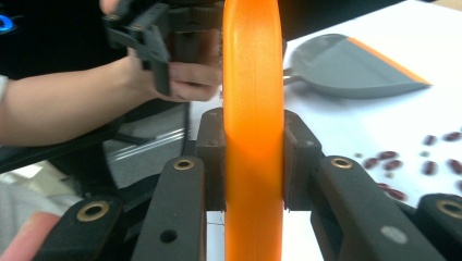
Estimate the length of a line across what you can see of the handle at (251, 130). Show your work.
Real size: about 2.1 cm
Edges: (225, 130), (283, 130)
Apparent size = 283 - 225 = 58 px
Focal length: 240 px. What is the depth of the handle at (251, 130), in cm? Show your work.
Distance = focal length * real size / apparent size = 240 * 2.1 / 58 = 8.7 cm
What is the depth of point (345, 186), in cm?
6.3
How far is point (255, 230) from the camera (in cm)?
8.7
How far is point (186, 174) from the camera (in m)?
0.067
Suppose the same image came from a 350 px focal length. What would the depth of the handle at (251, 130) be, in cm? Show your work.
Distance = focal length * real size / apparent size = 350 * 2.1 / 58 = 12.7 cm
